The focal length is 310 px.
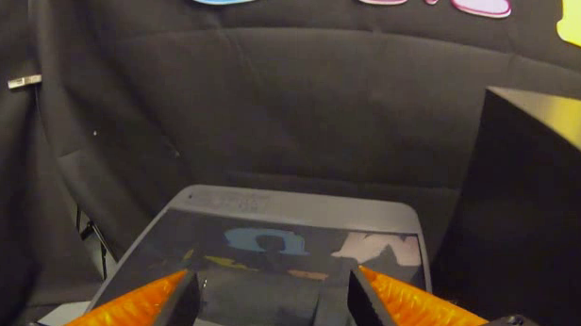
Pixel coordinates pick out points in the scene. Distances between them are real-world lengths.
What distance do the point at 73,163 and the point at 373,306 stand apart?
1.011 meters

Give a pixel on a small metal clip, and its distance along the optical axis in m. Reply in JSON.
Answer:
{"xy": [24, 81], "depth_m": 0.606}

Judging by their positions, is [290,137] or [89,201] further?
[89,201]

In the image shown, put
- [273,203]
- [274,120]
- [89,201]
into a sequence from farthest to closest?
1. [89,201]
2. [274,120]
3. [273,203]

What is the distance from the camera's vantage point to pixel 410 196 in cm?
70.3

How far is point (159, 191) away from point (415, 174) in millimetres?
698

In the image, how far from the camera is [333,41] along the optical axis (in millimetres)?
561

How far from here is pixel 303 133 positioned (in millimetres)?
670

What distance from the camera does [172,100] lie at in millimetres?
680

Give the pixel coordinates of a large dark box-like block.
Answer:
(559, 219)

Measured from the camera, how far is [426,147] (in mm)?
634

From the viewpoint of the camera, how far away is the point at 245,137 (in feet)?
2.289

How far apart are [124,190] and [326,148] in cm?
65.9

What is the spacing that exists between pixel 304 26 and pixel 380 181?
42.4cm

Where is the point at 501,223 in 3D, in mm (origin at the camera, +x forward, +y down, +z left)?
(213, 60, -179)

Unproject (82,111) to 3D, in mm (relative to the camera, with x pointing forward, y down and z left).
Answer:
(748, -170, 608)

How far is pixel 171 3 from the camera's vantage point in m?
0.560

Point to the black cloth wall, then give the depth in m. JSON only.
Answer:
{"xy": [267, 87], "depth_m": 0.629}

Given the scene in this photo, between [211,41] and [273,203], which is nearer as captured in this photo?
[273,203]

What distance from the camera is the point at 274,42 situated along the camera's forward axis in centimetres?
57.9

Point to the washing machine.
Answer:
[267, 256]
